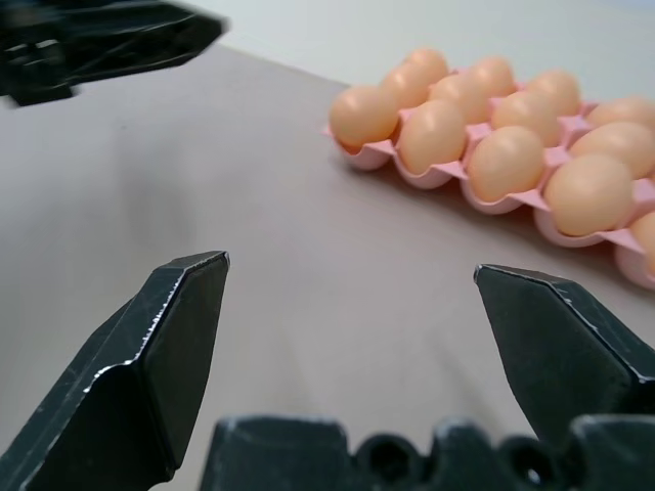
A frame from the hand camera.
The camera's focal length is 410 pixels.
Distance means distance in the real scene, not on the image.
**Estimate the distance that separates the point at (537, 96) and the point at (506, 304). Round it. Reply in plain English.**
The actual distance between the point at (537, 96) and the point at (506, 304) is close to 22 centimetres.

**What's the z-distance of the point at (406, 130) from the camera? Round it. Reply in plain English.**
The distance from the camera to the point at (406, 130) is 25 centimetres.

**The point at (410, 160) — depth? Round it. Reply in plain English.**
The point at (410, 160) lies at roughly 25 centimetres from the camera.

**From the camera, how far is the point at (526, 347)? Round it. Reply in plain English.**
Measured from the camera, the point at (526, 347) is 8 centimetres away.

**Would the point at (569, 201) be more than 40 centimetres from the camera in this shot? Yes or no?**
No

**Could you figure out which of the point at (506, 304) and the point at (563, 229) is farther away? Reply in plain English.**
Comparing the point at (506, 304) with the point at (563, 229), the object at greater depth is the point at (563, 229).

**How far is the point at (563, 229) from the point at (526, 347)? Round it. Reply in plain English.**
The distance from the point at (563, 229) to the point at (526, 347) is 16 centimetres.

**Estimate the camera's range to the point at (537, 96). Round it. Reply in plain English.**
The depth of the point at (537, 96) is 26 centimetres.

